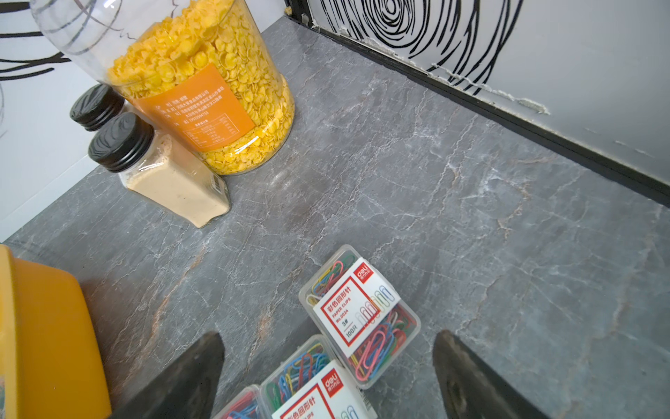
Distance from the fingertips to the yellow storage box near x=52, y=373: 211 mm.
